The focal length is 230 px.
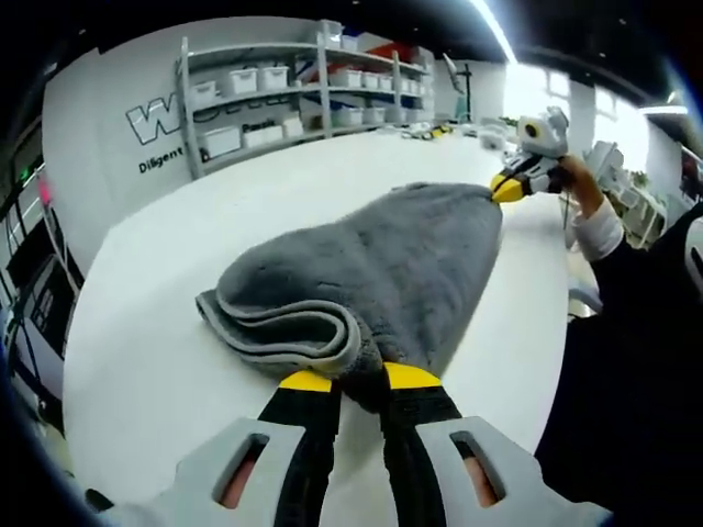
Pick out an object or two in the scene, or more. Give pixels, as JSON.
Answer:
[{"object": "white table", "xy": [165, 372]}]

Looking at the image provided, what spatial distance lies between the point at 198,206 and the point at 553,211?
822 mm

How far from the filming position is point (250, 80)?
1493 millimetres

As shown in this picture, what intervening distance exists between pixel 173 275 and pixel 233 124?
2.74 meters

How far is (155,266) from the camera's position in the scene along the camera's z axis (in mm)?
278

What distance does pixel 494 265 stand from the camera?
9.07 inches

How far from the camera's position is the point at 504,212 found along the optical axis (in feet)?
1.11

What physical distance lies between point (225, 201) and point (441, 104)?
6090mm

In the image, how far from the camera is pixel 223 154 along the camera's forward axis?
1901mm

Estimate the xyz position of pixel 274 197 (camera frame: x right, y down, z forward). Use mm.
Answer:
(-170, -135, 449)

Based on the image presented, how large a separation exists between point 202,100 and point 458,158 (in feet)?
7.19

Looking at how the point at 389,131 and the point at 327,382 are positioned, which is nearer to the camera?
the point at 327,382

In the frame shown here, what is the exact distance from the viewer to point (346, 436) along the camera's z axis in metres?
0.11

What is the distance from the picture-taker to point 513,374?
128mm

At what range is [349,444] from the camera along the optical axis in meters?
0.11

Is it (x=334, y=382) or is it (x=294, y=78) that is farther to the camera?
(x=294, y=78)

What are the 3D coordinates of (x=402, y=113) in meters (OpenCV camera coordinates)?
(0.829, -2.657, 3.503)

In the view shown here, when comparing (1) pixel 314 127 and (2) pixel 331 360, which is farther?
(1) pixel 314 127
